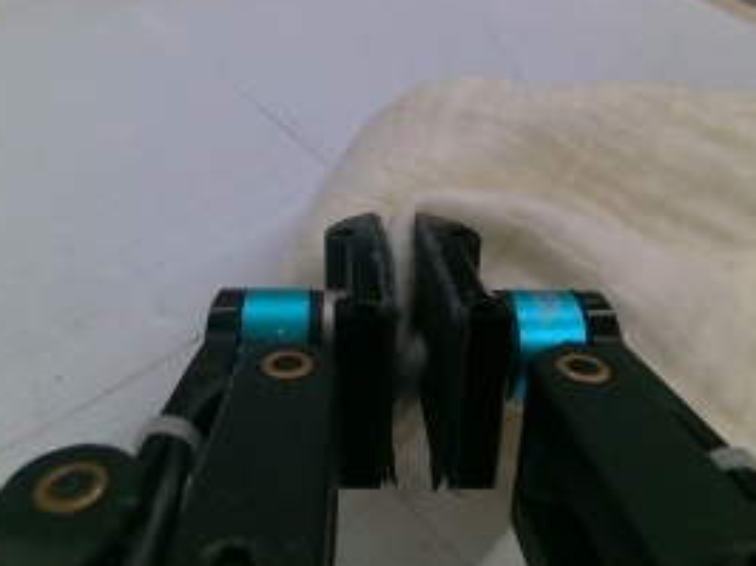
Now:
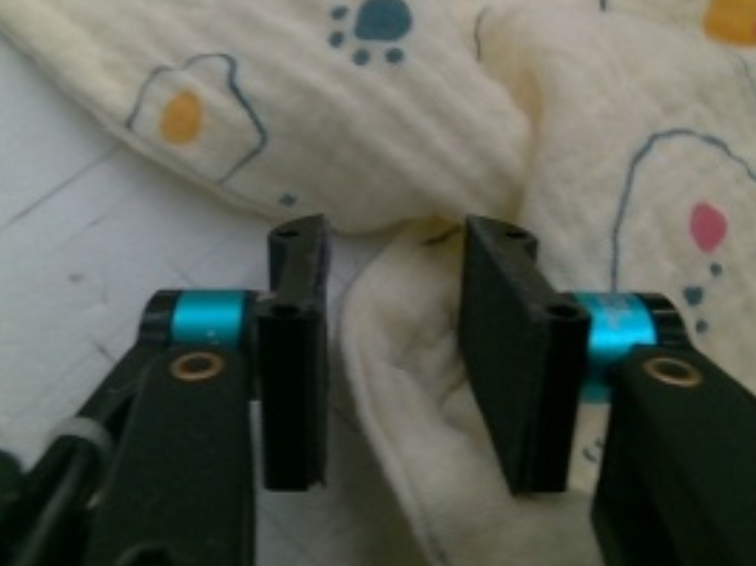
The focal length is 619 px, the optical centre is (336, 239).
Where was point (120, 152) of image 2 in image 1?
hidden
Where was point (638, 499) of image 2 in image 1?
on the gripper
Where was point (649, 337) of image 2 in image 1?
on the gripper
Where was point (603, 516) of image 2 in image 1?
on the gripper
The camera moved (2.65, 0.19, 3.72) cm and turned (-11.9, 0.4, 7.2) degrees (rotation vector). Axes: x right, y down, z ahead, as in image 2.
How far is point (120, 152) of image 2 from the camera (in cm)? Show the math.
In image 1: hidden, so can't triangulate
Depth by eye ~ 13.1 cm
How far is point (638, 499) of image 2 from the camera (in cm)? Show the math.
In image 1: it moves with the camera, so can't triangulate
Depth by eye ~ 6.6 cm
